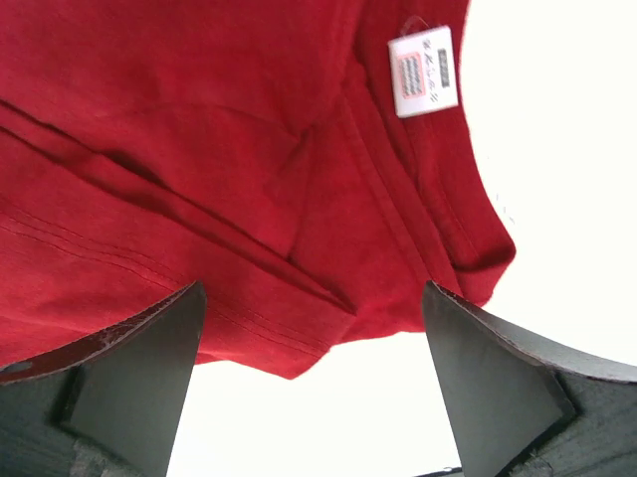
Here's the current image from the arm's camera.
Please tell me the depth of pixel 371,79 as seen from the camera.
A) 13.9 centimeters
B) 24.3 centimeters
A
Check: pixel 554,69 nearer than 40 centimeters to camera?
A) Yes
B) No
A
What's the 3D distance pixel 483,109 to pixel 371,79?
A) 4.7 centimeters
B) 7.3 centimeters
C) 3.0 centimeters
A
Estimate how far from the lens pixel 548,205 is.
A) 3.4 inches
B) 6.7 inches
B
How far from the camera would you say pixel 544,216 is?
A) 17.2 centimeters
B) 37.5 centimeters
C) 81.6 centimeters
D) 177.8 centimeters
A
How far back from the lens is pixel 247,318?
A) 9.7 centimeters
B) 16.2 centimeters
B
